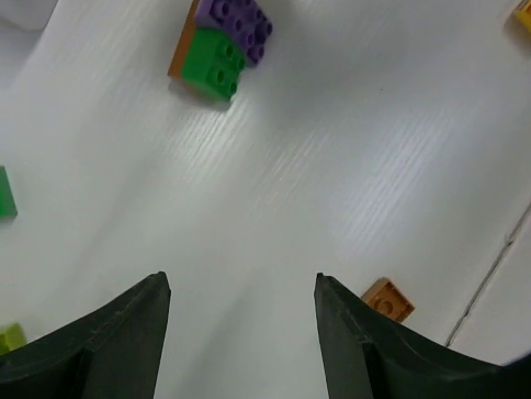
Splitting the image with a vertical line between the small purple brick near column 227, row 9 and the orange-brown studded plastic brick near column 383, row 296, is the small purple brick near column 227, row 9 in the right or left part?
left
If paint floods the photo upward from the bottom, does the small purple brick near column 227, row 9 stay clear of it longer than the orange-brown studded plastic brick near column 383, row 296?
yes
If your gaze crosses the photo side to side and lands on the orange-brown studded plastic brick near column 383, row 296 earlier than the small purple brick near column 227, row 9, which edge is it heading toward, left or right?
left
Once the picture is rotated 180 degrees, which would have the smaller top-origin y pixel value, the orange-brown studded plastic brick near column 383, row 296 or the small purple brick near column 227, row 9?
the orange-brown studded plastic brick
